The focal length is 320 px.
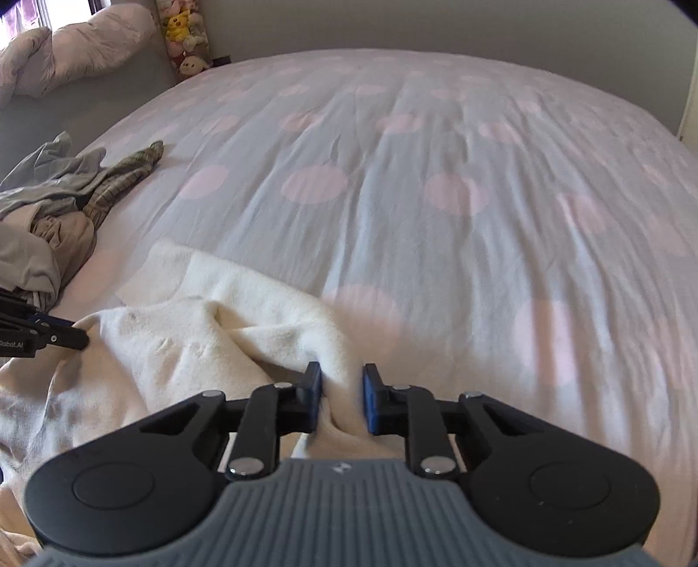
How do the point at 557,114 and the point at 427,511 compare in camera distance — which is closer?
the point at 427,511

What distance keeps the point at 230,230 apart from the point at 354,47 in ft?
5.59

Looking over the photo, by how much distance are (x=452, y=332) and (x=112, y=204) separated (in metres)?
0.47

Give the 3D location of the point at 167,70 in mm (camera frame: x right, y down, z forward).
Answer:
(-1141, -1433, 1490)

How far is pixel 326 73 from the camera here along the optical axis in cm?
64.3

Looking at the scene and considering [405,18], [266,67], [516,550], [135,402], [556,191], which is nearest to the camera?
[516,550]

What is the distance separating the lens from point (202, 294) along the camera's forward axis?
202 millimetres

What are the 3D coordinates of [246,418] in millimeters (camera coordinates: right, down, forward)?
(-25, 31, 75)

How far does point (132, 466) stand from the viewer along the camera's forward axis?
0.158 ft

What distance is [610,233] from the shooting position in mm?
261

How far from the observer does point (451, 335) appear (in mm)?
214

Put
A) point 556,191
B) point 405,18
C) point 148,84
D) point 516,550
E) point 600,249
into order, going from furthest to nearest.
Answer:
point 148,84 > point 405,18 > point 556,191 > point 600,249 > point 516,550

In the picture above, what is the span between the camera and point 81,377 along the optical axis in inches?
8.24

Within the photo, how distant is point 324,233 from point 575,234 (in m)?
0.25

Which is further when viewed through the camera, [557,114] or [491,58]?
[491,58]

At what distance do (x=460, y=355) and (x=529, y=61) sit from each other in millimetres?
1819

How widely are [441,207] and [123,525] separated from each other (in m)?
0.32

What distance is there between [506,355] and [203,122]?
61.0cm

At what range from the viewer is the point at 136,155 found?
0.40 m

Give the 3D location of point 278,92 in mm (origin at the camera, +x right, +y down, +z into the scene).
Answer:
(-137, -413, 569)

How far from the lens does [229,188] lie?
349 millimetres

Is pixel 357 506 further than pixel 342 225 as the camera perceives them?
No

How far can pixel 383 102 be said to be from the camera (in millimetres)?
485
